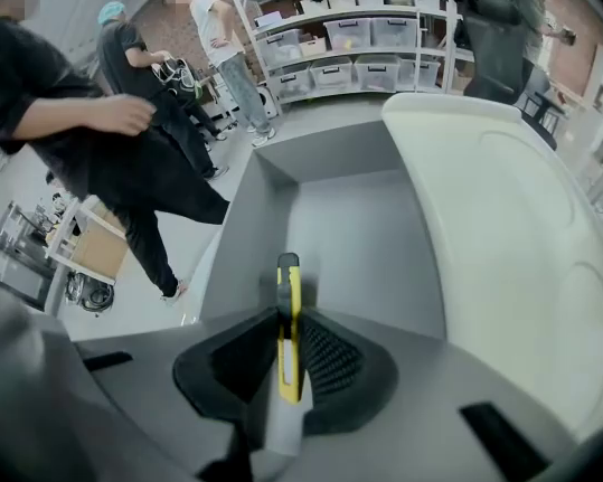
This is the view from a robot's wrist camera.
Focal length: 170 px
Prompt: Answer this for the image: the point at (234, 97) closer to the camera than the point at (158, 323)? Answer yes or no.
Response: no

Prompt: Answer this for the image: the point at (431, 156) closer to the camera than the point at (386, 83)? Answer yes or no.
Response: yes

Prompt: Answer this for the image: the point at (401, 103) closer to the camera than the point at (229, 188)? Answer yes or no.
Response: yes

Prompt: How far into the scene is the point at (385, 87), counting from the camera?
Response: 119.6 cm

Prompt: What is the Euclidean distance between the point at (234, 97) and the point at (385, 87)?
Response: 148.2 cm

